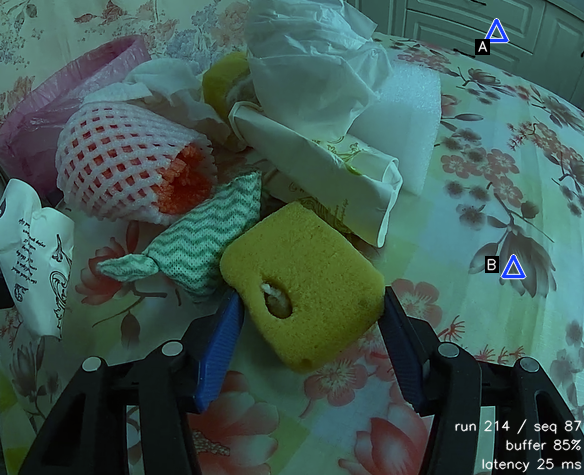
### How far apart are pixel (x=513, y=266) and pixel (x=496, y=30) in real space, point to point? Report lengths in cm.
156.5

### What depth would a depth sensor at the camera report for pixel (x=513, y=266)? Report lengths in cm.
13.5

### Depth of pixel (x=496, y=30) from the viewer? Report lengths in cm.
88.0

